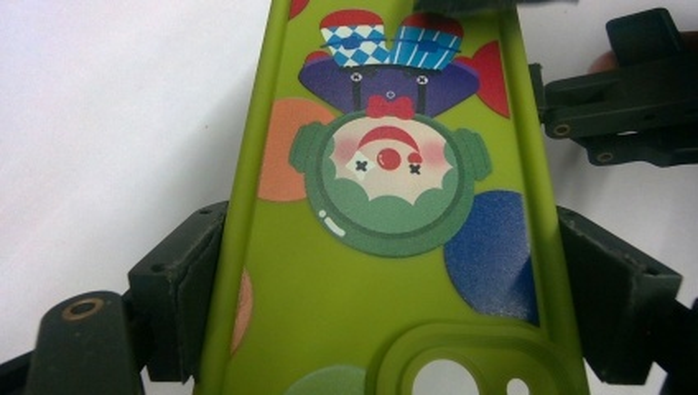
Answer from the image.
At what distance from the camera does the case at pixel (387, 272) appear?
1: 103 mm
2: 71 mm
2
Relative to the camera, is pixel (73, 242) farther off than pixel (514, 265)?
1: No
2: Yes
2
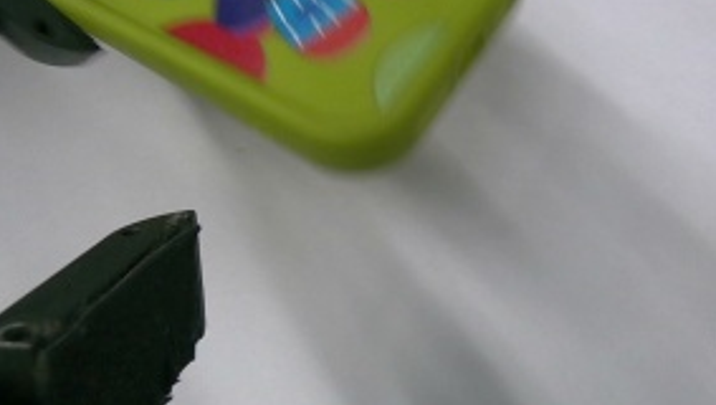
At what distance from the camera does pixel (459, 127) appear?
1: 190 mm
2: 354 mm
1
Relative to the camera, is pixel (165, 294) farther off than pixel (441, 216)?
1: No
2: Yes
1
